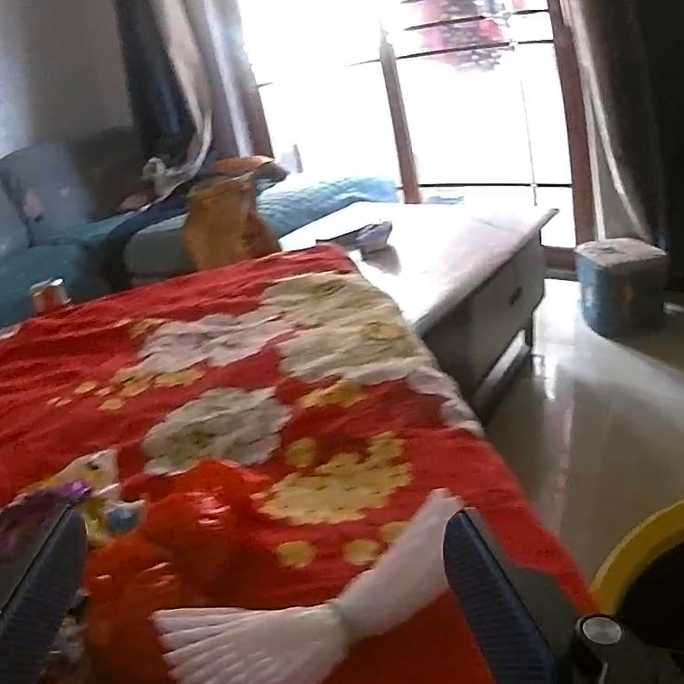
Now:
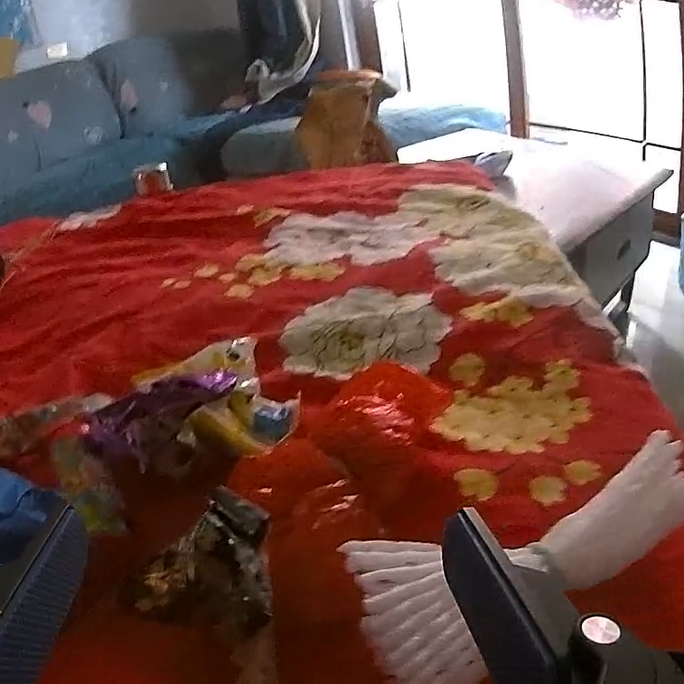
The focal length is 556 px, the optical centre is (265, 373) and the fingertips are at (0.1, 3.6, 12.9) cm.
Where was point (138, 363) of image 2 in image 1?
[25, 478]
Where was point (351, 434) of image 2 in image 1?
[171, 525]
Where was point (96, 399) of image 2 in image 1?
out of view
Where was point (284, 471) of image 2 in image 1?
[118, 560]
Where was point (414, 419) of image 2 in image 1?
[230, 506]
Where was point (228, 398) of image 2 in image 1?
[86, 503]
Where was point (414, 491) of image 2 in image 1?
[238, 565]
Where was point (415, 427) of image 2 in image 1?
[230, 513]
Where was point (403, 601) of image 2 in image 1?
[199, 654]
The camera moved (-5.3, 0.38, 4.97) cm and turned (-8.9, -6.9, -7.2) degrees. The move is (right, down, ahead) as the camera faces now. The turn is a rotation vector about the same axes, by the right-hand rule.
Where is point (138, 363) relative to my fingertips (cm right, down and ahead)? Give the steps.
Match in image 1: (25, 478)
Lens distortion: too large to triangulate
Estimated depth ≈ 36.8 cm
Right of the camera = (x - centre x) · depth / focal length = (138 - 265) · 36.8 / 556 = -8.4 cm
Down from the camera = (y - centre y) · depth / focal length = (363 - 373) · 36.8 / 556 = -0.7 cm
Offset = (right, down, depth) - fingertips = (-8.4, -0.7, 36.8) - (0.1, 3.6, 12.9) = (-8.5, -4.3, 23.9) cm
If I closed now, would that point be between the fingertips? no
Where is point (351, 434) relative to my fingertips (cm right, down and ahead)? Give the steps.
Match in image 1: (171, 525)
Lens distortion: small
Corrected for the turn = (171, 525) rotated by (8.9, 6.9, 7.2) degrees = (228, 426)
Shift in x = 228 - 351 = -123 px
Pixels from centre = 228 - 265 = -37 px
Depth = (focal length · move right - pixels from centre · move ahead) / shift = (556 · (-5.3) - (-37) · 4.97) / (-123) = (-2946.8 - (-183.89)) / (-123) = -2762.91 / (-123) = 22.5 cm
Right of the camera = (x - centre x) · depth / focal length = (351 - 265) · 22.5 / 556 = 3.5 cm
Down from the camera = (y - centre y) · depth / focal length = (434 - 373) · 22.5 / 556 = 2.5 cm
Offset = (right, down, depth) - fingertips = (3.5, 2.5, 22.5) - (0.1, 3.6, 12.9) = (3.4, -1.1, 9.6) cm
If I closed now, would that point be between the fingertips? no
